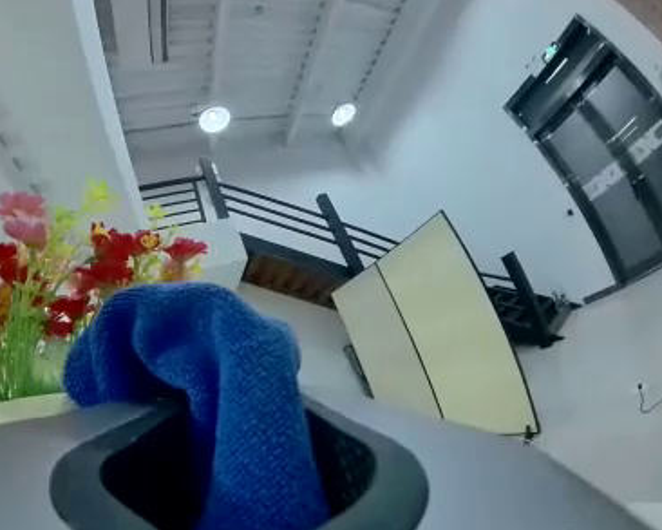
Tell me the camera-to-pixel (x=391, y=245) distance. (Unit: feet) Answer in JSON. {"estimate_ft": 14.8}
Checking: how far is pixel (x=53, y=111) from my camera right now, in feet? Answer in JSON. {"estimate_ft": 2.2}
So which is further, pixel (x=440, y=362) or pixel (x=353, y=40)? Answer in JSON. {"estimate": "pixel (x=353, y=40)"}
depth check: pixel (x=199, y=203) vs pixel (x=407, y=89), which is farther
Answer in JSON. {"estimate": "pixel (x=407, y=89)"}
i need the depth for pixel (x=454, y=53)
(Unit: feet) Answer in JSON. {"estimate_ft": 13.7}
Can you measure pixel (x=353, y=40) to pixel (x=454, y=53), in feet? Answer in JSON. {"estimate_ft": 6.3}
